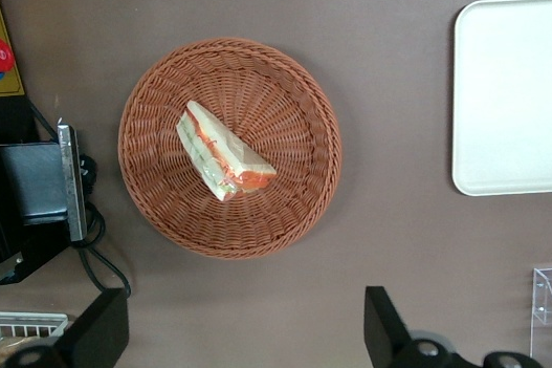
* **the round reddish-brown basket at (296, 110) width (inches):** 11.4
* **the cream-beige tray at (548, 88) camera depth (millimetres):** 552
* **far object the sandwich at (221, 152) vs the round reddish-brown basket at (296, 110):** round reddish-brown basket
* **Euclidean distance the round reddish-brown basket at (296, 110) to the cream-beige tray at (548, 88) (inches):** 13.6
